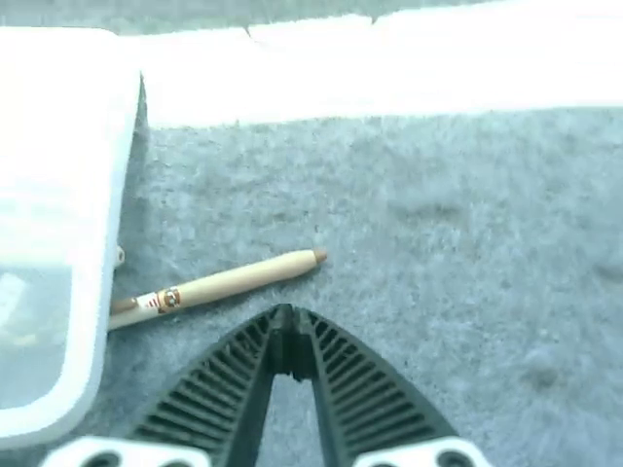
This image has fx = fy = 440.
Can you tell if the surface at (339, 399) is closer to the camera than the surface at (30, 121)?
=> yep
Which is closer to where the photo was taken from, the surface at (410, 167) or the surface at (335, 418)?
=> the surface at (335, 418)
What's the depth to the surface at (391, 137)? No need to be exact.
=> approx. 23 cm
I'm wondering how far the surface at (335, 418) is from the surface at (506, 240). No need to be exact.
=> approx. 15 cm
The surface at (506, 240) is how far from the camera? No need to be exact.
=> approx. 21 cm
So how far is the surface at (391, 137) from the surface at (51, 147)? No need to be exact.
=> approx. 19 cm
